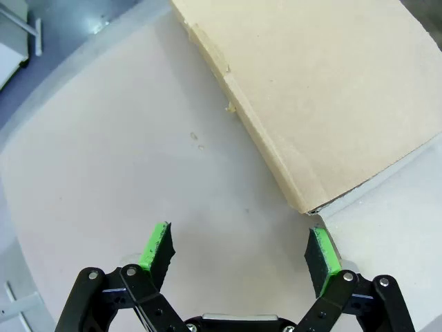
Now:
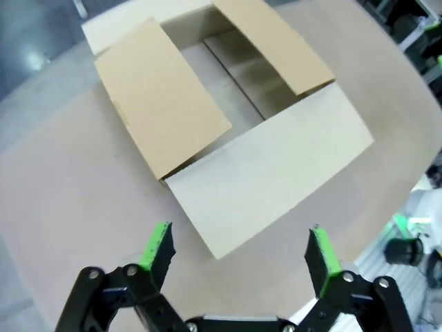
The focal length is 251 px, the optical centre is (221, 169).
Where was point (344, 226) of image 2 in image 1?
out of view
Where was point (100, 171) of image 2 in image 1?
[163, 162]
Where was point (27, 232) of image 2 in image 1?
[50, 248]
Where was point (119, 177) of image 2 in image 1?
[197, 175]
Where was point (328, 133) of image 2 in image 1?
out of view
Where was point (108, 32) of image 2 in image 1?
out of view
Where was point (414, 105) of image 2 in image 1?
out of view
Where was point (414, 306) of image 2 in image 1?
out of view
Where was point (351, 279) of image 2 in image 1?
on the gripper
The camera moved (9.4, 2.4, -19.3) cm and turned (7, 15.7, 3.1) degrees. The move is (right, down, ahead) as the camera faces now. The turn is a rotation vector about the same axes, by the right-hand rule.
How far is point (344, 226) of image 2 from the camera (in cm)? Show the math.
Same point in image 1: out of view, so can't triangulate
Depth ≈ 44.8 cm
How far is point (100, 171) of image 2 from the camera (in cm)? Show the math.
Same point in image 1: (163, 162)
Lens distortion: too large to triangulate
Depth ≈ 41.9 cm
